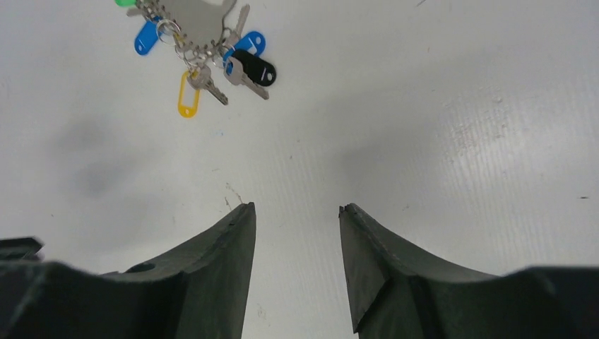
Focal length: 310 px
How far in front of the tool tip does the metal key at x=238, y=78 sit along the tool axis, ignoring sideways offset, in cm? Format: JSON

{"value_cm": 17.3}

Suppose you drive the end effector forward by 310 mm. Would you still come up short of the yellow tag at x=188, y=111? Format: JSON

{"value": false}

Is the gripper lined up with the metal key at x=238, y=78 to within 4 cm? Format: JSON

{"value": false}

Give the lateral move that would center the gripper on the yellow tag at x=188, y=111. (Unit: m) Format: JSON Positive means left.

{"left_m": 0.117}

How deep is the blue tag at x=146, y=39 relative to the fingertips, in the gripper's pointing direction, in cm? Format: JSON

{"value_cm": 23.9}

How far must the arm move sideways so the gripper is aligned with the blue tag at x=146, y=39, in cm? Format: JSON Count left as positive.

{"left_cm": 16.6}

